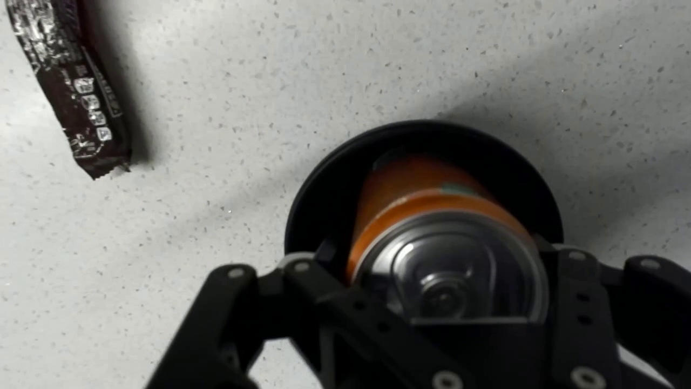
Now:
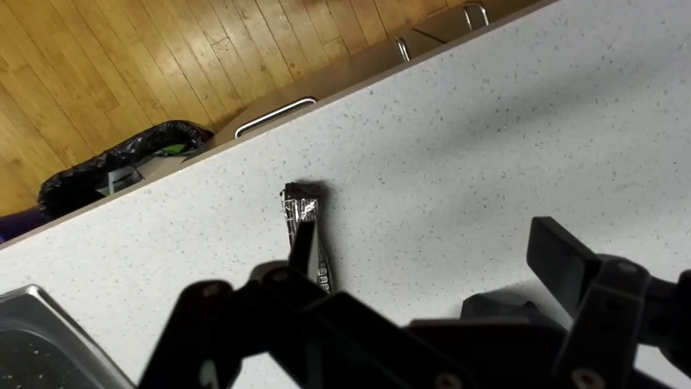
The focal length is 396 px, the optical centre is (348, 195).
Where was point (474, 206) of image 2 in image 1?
out of view
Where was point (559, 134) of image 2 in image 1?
out of view
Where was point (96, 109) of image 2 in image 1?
hidden
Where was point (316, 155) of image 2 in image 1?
out of view
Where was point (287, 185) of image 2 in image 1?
out of view
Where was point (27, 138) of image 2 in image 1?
out of view
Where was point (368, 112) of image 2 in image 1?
out of view
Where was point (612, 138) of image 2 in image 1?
out of view
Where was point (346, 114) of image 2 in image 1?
out of view
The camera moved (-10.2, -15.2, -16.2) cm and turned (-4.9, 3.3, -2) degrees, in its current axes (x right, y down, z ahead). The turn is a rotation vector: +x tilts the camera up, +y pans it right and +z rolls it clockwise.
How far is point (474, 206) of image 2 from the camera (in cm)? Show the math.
Match in image 1: out of view, so can't triangulate
Depth ≈ 33.9 cm
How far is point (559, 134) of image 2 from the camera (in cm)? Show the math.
Match in image 1: out of view, so can't triangulate
Depth ≈ 31.1 cm
